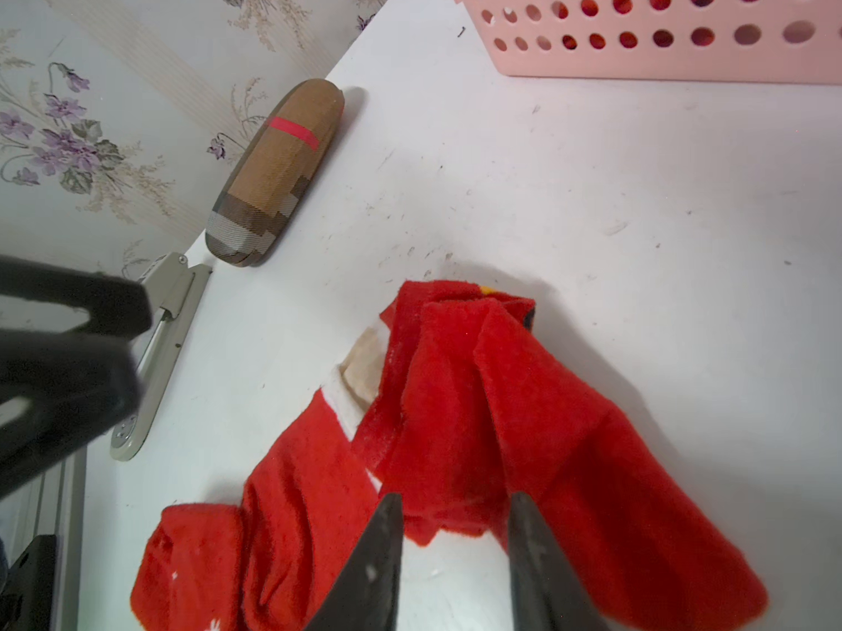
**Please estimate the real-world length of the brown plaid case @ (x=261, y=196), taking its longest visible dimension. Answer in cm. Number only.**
15.6

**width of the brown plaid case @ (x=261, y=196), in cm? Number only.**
5.3

